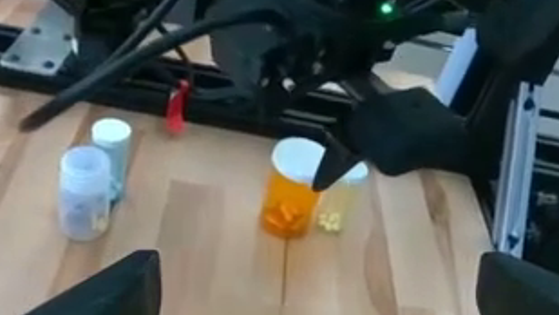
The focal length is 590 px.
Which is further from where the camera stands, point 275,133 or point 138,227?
point 275,133

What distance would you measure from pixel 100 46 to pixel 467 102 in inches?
13.41

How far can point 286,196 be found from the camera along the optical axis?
1.387 ft

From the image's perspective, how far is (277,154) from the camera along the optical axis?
0.42 m

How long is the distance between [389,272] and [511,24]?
0.760 feet

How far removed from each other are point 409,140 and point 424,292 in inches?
6.91

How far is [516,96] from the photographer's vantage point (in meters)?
0.50

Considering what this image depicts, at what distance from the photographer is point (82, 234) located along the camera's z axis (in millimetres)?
399

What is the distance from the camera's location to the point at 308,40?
305 mm

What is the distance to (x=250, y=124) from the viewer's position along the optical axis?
0.54 metres

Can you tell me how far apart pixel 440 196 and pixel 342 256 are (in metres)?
0.14

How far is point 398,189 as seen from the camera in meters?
0.52

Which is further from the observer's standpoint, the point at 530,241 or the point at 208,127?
the point at 530,241

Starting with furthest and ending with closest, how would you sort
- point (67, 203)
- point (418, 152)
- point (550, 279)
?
point (67, 203) → point (418, 152) → point (550, 279)

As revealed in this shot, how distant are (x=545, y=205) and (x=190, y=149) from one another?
0.35 meters

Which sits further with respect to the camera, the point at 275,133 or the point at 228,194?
the point at 275,133

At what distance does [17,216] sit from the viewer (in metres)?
0.40

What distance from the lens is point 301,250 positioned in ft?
1.44

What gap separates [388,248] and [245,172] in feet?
0.44

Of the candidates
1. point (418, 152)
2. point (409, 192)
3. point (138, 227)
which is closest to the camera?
point (418, 152)

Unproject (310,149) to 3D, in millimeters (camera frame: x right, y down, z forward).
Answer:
(22, -6, 432)

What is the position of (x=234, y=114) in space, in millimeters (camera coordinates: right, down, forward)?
(-41, -38, 531)

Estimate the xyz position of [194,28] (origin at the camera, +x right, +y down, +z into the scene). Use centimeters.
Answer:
(-4.4, -6.7, 30.5)
